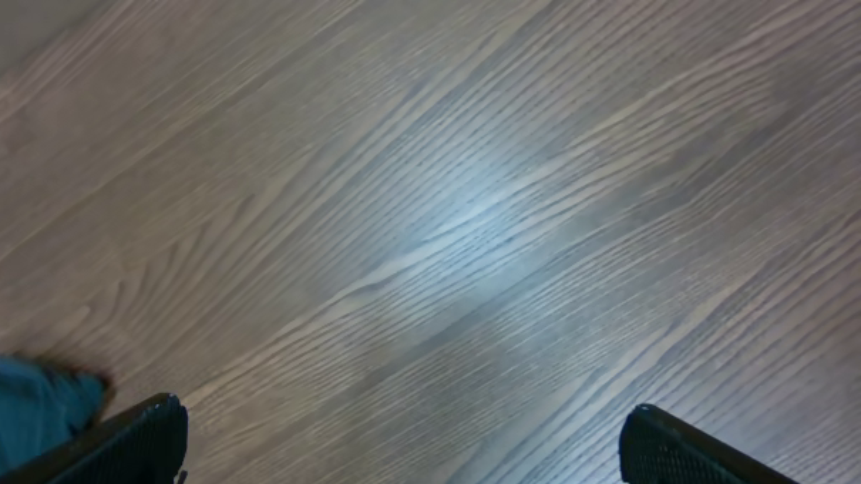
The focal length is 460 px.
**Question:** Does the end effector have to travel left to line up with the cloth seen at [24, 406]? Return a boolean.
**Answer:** True

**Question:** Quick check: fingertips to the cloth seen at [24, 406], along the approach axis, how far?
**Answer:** 21.4 cm.

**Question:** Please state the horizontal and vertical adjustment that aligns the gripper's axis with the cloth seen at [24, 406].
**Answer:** Left: 31.7 cm, down: 20.5 cm.

